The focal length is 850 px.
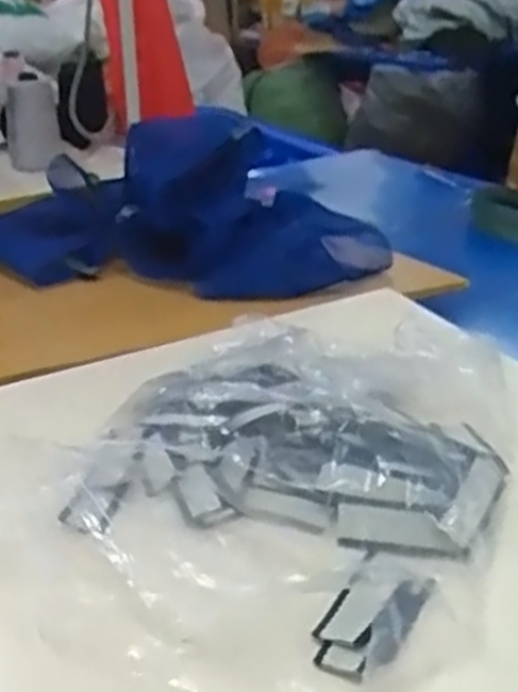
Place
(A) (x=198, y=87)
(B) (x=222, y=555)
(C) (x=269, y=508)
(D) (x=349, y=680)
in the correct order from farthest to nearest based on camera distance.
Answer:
(A) (x=198, y=87) → (C) (x=269, y=508) → (B) (x=222, y=555) → (D) (x=349, y=680)

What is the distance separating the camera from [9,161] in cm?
108.5

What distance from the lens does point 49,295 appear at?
31.10 inches

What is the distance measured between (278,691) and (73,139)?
882 millimetres

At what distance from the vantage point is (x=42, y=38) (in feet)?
6.944

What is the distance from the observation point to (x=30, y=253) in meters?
0.890

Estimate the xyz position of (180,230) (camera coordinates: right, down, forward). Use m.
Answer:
(-0.071, -0.105, 0.764)

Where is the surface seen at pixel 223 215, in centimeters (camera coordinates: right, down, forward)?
(-3.4, -12.5, 81.0)

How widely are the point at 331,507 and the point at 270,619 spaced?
0.087 meters

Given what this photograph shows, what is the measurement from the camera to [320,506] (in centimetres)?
47.2

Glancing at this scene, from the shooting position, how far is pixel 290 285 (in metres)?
0.806

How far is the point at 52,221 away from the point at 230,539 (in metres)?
0.587

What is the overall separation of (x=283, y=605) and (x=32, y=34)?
6.562 feet

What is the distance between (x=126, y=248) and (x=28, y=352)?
0.233 metres

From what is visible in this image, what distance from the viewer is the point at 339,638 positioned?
389mm

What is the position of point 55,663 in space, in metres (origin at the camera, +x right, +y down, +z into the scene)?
(-0.093, 0.145, 0.385)

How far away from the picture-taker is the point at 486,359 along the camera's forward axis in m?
0.524

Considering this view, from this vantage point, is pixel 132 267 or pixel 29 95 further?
pixel 29 95

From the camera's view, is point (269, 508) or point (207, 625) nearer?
point (207, 625)

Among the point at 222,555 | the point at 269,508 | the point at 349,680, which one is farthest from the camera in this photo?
the point at 269,508

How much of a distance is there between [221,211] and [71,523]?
1.415 ft

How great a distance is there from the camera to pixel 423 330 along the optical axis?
549 millimetres

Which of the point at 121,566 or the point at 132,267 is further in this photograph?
the point at 132,267
